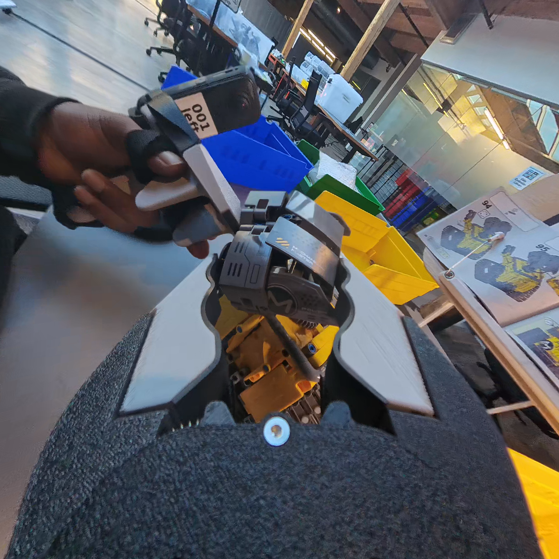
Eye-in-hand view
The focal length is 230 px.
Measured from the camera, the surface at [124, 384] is 6.5 cm away.
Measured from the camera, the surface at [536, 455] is 190.0 cm away.
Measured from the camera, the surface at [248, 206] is 14.5 cm away.
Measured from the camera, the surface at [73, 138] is 17.2 cm away.
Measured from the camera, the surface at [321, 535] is 3.8 cm away.
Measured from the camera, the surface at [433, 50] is 455.5 cm away.
